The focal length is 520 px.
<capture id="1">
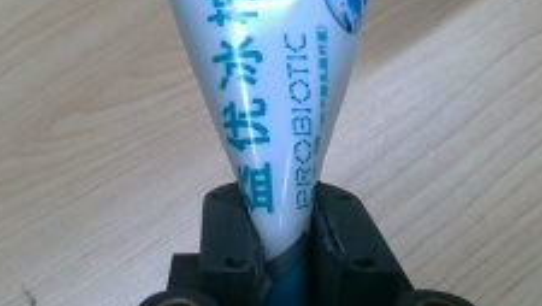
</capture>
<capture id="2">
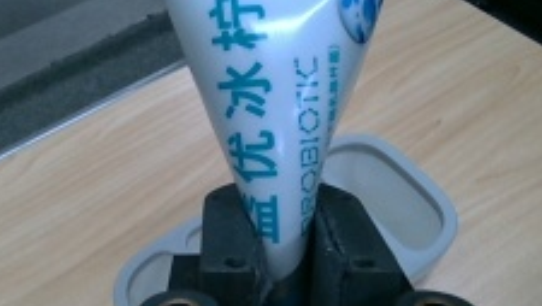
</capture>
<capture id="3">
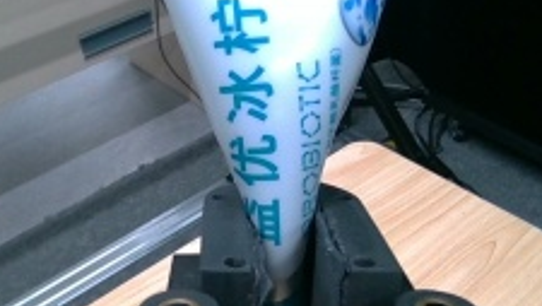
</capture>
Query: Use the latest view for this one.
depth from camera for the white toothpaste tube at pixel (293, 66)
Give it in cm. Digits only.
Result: 7.6
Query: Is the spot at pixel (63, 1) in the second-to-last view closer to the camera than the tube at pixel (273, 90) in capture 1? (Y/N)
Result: N.
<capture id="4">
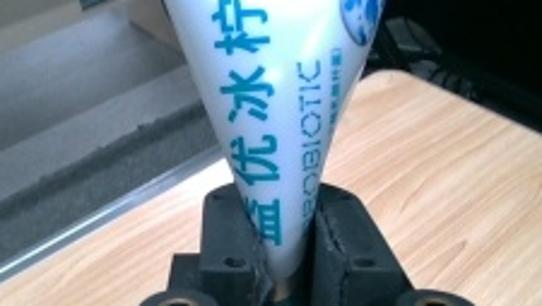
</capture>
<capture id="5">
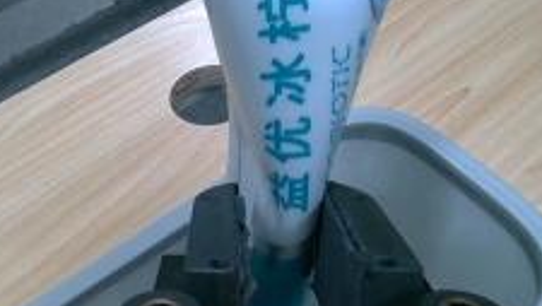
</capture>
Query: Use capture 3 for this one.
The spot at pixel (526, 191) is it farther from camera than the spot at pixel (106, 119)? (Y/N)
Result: N.
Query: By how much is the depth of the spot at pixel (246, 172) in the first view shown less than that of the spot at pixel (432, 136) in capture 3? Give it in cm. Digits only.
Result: 152.2
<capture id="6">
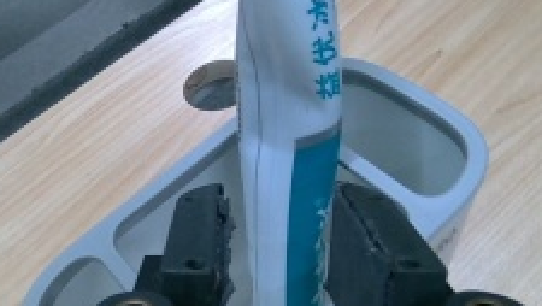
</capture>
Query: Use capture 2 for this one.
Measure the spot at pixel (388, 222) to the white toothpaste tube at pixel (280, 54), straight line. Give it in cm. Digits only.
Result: 22.2
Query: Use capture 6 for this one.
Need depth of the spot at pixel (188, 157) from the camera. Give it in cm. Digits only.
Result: 18.0
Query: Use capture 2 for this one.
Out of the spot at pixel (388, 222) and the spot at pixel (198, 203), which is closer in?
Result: spot at pixel (388, 222)
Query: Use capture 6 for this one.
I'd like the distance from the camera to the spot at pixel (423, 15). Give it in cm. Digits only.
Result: 38.7
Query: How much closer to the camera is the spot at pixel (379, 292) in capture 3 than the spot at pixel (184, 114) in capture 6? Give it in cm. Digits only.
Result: 27.7
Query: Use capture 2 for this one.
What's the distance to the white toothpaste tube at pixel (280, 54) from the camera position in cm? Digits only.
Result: 7.6
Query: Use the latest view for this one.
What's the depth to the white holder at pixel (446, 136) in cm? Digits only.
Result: 18.3
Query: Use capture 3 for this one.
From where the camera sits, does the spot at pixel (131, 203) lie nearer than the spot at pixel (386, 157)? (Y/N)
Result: N.
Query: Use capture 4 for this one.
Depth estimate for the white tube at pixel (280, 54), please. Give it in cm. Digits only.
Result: 7.6
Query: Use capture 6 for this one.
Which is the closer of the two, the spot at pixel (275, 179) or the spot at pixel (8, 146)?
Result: spot at pixel (275, 179)
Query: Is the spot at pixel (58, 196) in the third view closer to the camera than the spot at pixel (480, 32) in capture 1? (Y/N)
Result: N.
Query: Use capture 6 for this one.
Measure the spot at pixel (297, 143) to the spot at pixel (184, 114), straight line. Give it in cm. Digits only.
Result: 21.0
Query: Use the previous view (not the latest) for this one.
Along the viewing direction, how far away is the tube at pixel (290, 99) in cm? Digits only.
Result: 7.9
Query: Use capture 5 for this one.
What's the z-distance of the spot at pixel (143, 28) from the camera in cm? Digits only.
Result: 35.7
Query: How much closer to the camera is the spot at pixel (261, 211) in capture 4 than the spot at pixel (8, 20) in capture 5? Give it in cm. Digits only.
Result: 122.1
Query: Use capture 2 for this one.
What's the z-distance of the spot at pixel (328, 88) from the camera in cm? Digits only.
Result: 8.0
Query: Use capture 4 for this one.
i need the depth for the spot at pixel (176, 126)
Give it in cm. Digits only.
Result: 145.6
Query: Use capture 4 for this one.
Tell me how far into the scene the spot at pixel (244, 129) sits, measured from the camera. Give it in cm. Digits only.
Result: 8.2
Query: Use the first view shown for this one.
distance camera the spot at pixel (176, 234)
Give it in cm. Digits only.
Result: 22.1
